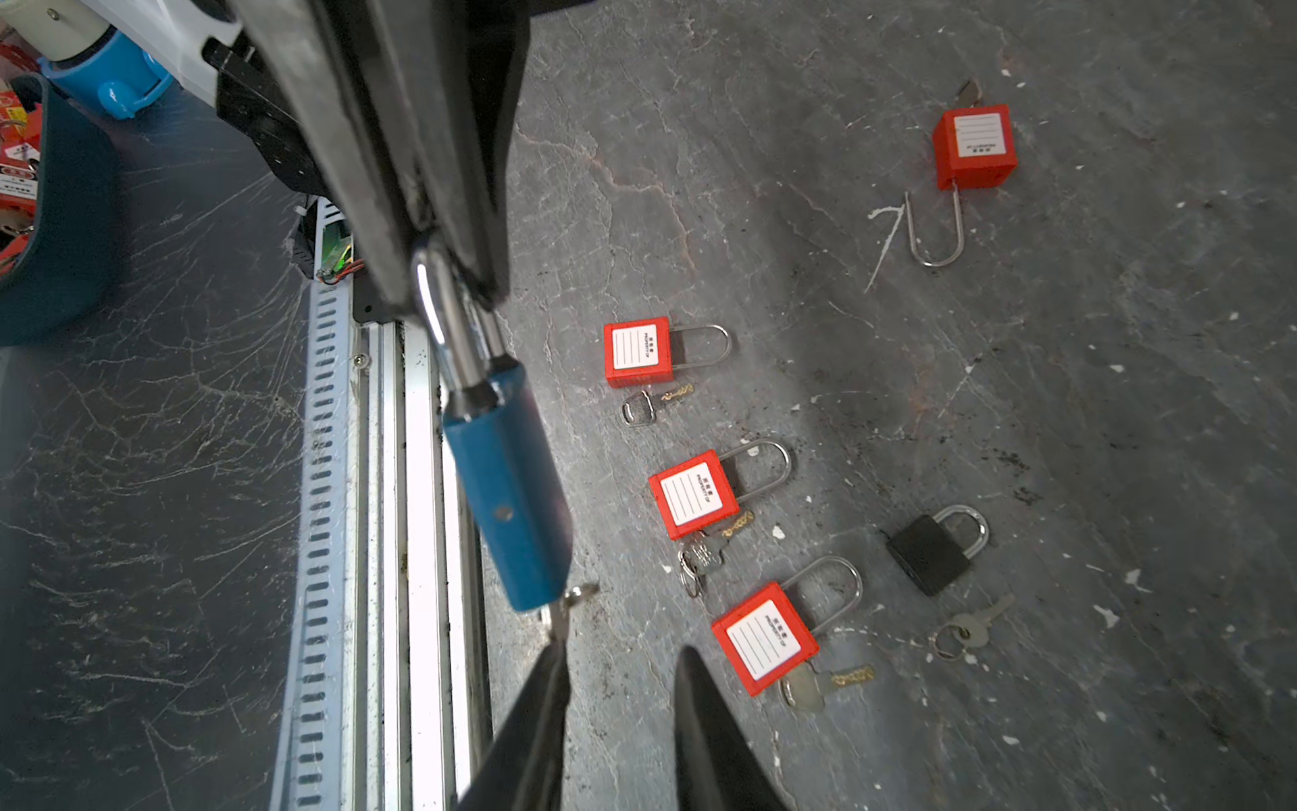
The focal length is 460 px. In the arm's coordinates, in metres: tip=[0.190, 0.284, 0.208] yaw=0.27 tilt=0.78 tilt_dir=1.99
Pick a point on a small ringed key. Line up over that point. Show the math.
Small ringed key: pixel (973, 626)
Going straight down, the gripper lands at: (666, 594)
Gap right in the image ≈ 0.166 m
Gap up in the image ≈ -0.015 m
Image right, in the arm's axes = (cos(yaw), sin(yaw)) = (cos(0.27), sin(0.27)) = (0.964, 0.267)
Image up, in the arm's axes = (-sin(yaw), cos(yaw)) = (-0.267, 0.964)
Move = gap right × image right + gap up × image up = 0.166 × (0.964, 0.267) + (-0.015) × (-0.267, 0.964) = (0.164, 0.030) m
Target = tip + move = (0.190, 0.284) + (0.164, 0.030) = (0.354, 0.314) m
Length of the move = √(0.164² + 0.030²) = 0.167 m
Already lined up (within 0.02 m)? 0.167 ≥ 0.02, so no
